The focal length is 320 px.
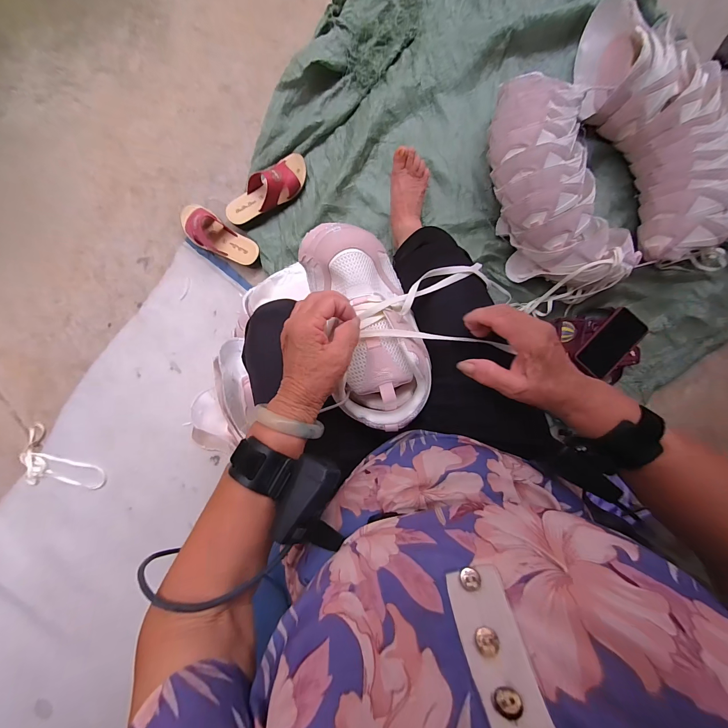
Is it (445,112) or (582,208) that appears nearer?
(582,208)

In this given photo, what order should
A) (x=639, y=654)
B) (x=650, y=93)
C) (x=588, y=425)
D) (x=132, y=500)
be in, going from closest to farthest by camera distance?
1. (x=639, y=654)
2. (x=588, y=425)
3. (x=650, y=93)
4. (x=132, y=500)

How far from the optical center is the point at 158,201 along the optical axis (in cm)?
80.9

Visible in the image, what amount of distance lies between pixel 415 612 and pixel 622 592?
0.382 feet

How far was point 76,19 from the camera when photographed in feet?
2.752

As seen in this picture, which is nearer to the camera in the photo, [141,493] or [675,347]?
[675,347]

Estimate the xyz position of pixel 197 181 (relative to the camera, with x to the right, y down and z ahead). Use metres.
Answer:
(-0.411, -0.451, 0.784)

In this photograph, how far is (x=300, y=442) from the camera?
27.6 cm

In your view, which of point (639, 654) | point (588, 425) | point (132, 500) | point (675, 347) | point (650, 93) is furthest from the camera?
point (132, 500)

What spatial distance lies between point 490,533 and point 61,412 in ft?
3.474

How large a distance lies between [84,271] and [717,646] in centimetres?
116.8

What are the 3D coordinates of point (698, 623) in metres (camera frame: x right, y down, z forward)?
(0.169, 0.131, 0.160)

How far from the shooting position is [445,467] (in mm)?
320

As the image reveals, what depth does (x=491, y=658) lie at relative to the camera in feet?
0.557

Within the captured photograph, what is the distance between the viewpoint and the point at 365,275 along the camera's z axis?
1.211ft

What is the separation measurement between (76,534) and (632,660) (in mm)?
1123

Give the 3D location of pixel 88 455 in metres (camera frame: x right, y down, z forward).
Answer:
(-0.702, 0.233, 0.810)

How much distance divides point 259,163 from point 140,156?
0.353 metres

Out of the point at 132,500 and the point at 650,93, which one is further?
the point at 132,500

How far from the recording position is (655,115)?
631 mm

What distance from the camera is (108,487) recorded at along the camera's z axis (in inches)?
31.80

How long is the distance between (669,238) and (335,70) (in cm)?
82.1

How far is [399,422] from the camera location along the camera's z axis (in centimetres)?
36.7
